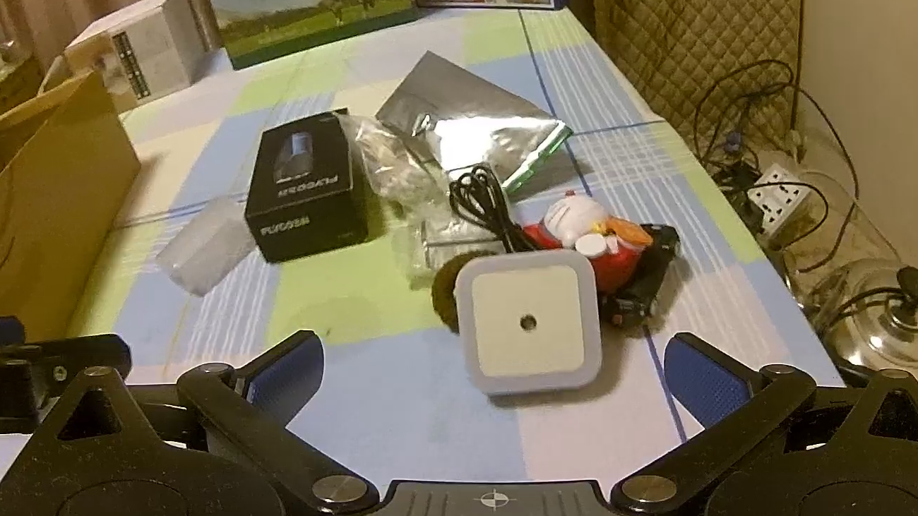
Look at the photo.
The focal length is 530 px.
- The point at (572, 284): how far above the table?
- 5.0 centimetres.
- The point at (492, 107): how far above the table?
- 4.3 centimetres.
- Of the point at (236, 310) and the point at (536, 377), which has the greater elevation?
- The point at (536, 377).
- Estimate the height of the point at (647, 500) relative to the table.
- 16.8 centimetres.
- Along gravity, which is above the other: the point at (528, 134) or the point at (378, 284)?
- The point at (528, 134).
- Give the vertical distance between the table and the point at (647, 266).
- 2.4 centimetres.
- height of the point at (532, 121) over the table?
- 4.0 centimetres.
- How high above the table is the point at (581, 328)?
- 3.6 centimetres.
